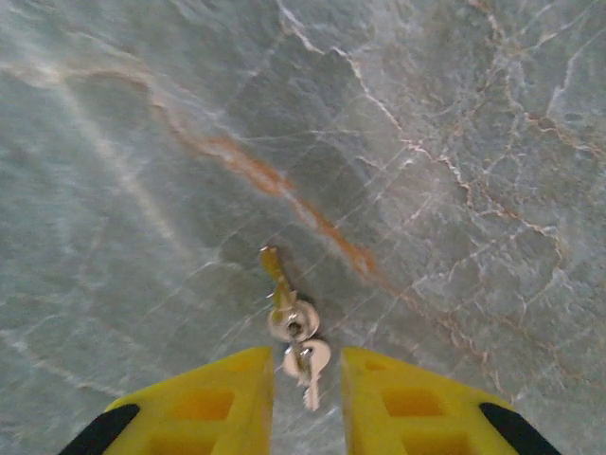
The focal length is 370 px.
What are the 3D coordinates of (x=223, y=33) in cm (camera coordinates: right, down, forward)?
(-1.6, -3.8, 7.3)

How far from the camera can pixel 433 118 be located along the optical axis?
0.082 meters

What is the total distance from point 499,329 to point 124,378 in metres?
0.113

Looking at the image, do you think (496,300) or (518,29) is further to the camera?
(496,300)

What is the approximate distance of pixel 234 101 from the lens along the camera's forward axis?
0.256 feet

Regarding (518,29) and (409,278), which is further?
(409,278)

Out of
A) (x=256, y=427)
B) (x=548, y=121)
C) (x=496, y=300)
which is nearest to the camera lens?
(x=256, y=427)

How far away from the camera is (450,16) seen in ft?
0.242

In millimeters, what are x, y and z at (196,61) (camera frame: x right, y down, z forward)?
(-22, -33, 74)

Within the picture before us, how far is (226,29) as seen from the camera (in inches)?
2.84

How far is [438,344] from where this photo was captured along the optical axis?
4.40 inches

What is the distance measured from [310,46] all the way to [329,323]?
0.071 meters

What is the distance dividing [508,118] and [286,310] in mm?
72

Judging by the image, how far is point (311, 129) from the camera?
0.082 meters

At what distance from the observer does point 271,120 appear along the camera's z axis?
3.16 inches

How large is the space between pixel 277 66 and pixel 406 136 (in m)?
0.032

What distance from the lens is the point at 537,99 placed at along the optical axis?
8.2 centimetres
